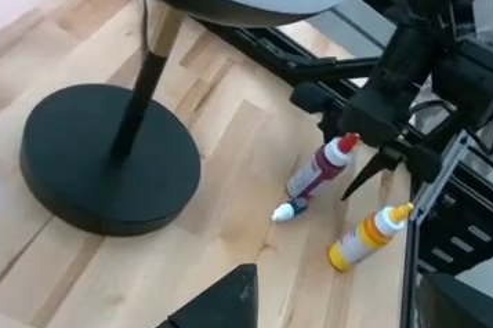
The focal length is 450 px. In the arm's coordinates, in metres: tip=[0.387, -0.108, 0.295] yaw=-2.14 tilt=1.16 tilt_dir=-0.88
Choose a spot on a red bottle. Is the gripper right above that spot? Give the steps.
Red bottle: at (322, 174)
Going straight down, the gripper lands: below the picture
Error right in the picture ≈ 0.148 m
Error up in the picture ≈ 0.286 m
Picture right, in the arm's axes = (cos(yaw), sin(yaw)) = (cos(-2.14), sin(-2.14)) = (-0.539, -0.842)
Picture up, in the arm's axes = (-sin(yaw), cos(yaw)) = (0.842, -0.539)
Move = error right · picture right + error up · picture up = 0.148 · (-0.539, -0.842) + 0.286 · (0.842, -0.539) = (0.161, -0.279) m
New position = tip + move = (0.387, -0.108) + (0.161, -0.279) = (0.548, -0.387) m
Length of the move = √(0.161² + (-0.279)²) = 0.322 m
Lined up (within 0.02 m)? 0.322 ≥ 0.02, so no
